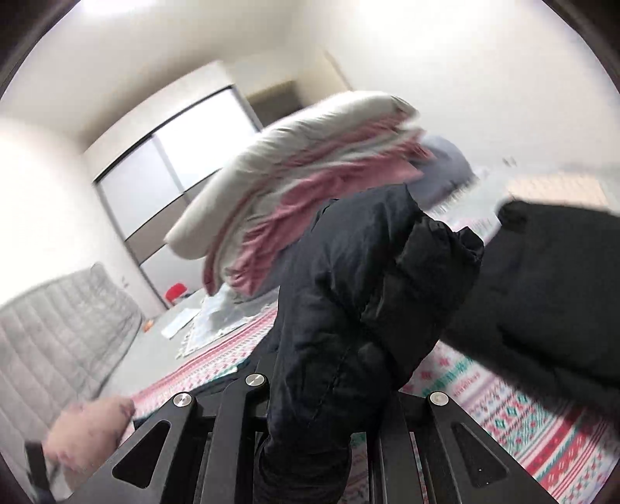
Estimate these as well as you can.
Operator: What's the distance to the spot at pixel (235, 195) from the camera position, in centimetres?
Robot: approx. 63.5 cm
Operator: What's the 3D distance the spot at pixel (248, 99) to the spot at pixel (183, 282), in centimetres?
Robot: approx. 214.2 cm
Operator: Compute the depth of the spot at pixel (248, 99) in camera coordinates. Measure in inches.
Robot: approx. 85.4 in
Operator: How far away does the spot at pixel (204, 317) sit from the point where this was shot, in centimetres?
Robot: approx. 88.3 cm
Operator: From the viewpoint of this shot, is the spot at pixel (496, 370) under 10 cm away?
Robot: no
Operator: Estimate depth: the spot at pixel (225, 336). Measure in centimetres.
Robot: approx. 63.2 cm
